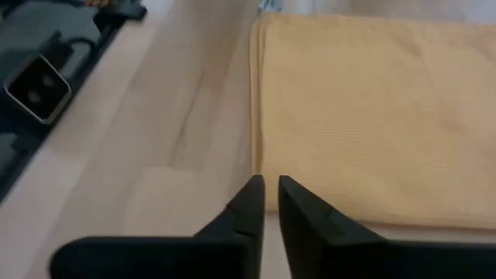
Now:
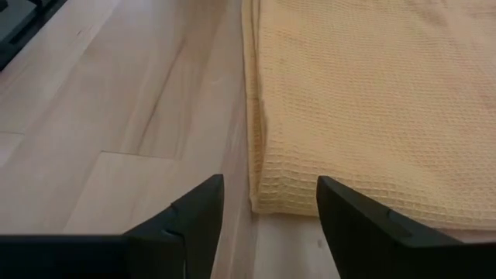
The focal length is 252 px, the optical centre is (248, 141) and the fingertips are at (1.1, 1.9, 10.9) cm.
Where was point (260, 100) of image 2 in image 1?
[261, 125]
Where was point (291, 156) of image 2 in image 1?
[281, 171]
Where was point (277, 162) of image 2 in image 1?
[270, 176]
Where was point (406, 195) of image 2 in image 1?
[363, 198]
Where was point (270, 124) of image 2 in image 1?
[267, 147]
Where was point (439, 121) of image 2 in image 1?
[402, 140]
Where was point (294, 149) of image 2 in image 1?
[283, 166]
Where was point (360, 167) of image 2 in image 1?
[331, 178]
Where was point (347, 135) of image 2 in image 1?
[324, 153]
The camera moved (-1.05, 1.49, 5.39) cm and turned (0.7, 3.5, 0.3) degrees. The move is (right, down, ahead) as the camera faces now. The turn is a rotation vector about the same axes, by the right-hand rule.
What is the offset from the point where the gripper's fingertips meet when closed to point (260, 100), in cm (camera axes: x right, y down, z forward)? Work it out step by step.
Match in image 1: (261, 125)
Lens distortion: small
Corrected for the turn = (261, 125) rotated by (-0.7, -3.5, -0.3) degrees = (246, 128)
Parallax in y = 128 - 100 = 28 px
Pixels from centre = 128 - 141 = -13 px
Depth = (focal length * move down - pixels from centre * move ahead) / parallax = (252 * 1.49 - (-13) * 5.39) / 28 = (375.48 - (-70.07)) / 28 = 445.55 / 28 = 15.9 cm
Right of the camera = (x - centre x) * depth / focal length = (260 - 248) * 15.9 / 252 = 0.8 cm
Down from the camera = (y - centre y) * depth / focal length = (100 - 141) * 15.9 / 252 = -2.6 cm
Offset = (right, down, depth) - fingertips = (0.8, -2.6, 15.9) - (1.1, 1.9, 10.9) = (-0.3, -4.5, 5.0) cm
If I closed now, would that point be between the fingertips? no
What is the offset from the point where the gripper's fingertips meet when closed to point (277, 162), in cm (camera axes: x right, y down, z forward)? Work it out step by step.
Match in image 1: (270, 176)
Lens distortion: small, but the parallax is too slight for a reliable depth
Depth ≈ 12.8 cm
Right of the camera = (x - centre x) * depth / focal length = (277 - 248) * 12.8 / 252 = 1.5 cm
Down from the camera = (y - centre y) * depth / focal length = (162 - 141) * 12.8 / 252 = 1.1 cm
Offset = (right, down, depth) - fingertips = (1.5, 1.1, 12.8) - (1.1, 1.9, 10.9) = (0.4, -0.8, 1.9) cm
If I closed now, would that point be between the fingertips? no
